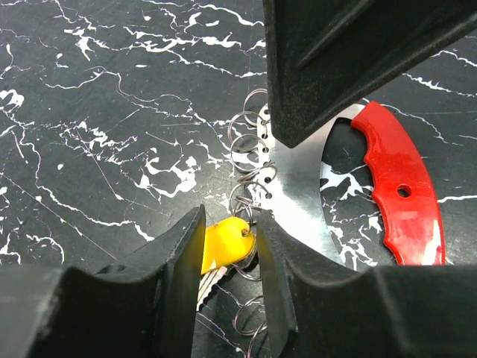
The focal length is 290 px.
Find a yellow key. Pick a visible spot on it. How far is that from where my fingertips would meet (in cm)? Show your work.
Where the fingertips would meet: pixel (229, 218), depth ~ 14.9 cm
Yellow key: pixel (226, 245), depth ~ 15.0 cm
Ahead = object depth - fingertip depth = 15.0 - 14.9 = 0.1 cm
Right of the fingertips ~ -0.2 cm
Down from the fingertips ~ 1.4 cm
Distance = sqrt(ahead**2 + right**2 + down**2) = sqrt(0.1**2 + (-0.2)**2 + 1.4**2) = 1.4 cm
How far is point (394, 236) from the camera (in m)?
0.141
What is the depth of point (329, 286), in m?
0.043
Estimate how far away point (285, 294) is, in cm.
6.9
